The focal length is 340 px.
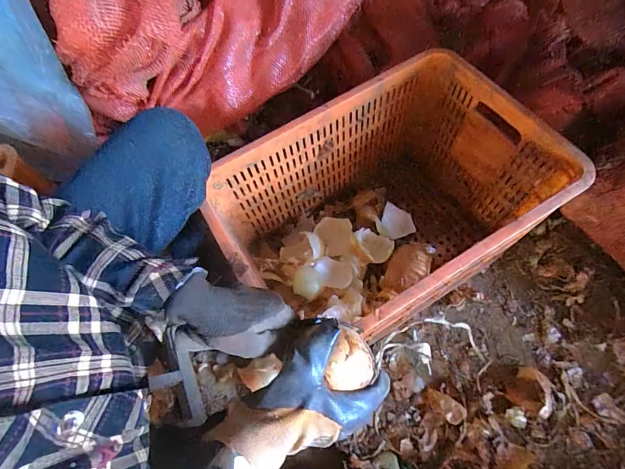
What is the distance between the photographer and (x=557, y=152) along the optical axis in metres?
0.498

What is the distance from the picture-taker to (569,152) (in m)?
0.489

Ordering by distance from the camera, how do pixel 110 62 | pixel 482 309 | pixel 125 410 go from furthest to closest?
pixel 482 309
pixel 110 62
pixel 125 410

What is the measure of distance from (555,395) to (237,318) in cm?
61.3

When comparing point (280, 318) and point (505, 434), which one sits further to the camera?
point (505, 434)

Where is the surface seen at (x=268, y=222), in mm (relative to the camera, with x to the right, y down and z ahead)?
(-97, -27, 739)

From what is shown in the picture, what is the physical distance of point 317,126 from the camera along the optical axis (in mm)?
564

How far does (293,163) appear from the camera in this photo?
0.620 m

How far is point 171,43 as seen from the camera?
53.6cm

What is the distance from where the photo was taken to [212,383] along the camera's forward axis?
66.8 cm

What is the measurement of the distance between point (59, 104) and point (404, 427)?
2.691 feet

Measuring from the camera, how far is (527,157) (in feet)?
1.763

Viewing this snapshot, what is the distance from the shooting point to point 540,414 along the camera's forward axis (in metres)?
0.575

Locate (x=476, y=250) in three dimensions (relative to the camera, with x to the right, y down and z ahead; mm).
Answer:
(214, 21, 443)

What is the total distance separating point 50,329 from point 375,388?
0.274 meters

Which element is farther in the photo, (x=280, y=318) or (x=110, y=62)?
(x=110, y=62)

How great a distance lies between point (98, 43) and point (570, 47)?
0.930 meters

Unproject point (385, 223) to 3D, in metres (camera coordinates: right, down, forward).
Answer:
(0.149, -0.023, 0.691)

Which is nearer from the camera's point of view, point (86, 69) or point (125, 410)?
point (125, 410)

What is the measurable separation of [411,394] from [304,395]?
0.411m

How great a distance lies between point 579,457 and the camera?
566 mm

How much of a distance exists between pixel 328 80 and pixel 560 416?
78.3 centimetres

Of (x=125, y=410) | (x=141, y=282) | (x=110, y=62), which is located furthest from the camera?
(x=110, y=62)
